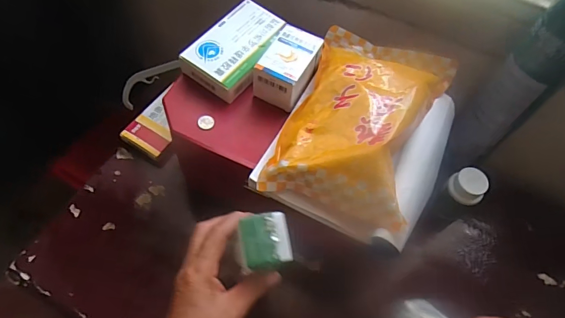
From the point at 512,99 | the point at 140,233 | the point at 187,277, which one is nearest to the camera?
the point at 187,277

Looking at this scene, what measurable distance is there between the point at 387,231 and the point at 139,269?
12.77 inches

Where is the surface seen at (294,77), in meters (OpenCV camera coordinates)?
(0.013, -0.090, 0.435)

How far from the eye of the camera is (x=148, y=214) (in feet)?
1.768

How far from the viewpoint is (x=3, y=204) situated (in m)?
1.142

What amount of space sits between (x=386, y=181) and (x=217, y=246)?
0.168 m

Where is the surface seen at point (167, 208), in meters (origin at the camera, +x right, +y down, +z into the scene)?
(-0.162, 0.070, 0.555)

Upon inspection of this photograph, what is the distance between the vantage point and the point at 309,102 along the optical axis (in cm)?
44.6

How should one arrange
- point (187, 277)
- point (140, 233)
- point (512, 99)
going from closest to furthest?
point (187, 277), point (512, 99), point (140, 233)

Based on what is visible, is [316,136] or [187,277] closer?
[187,277]

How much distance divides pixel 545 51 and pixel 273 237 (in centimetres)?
32.9

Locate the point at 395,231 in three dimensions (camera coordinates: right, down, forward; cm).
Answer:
(10.7, 6.8, 37.0)

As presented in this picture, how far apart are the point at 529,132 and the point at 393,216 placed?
0.345 m

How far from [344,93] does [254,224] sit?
0.178 m

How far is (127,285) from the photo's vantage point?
1.617 feet

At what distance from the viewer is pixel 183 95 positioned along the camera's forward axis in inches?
18.40

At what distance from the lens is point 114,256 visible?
508 millimetres

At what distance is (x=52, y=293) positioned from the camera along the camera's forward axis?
472 millimetres

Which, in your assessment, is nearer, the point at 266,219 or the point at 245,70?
the point at 266,219

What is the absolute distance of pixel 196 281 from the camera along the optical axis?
34.3 cm

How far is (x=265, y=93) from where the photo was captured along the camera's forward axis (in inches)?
18.02

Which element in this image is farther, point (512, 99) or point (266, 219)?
point (512, 99)

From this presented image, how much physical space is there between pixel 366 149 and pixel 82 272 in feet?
1.250
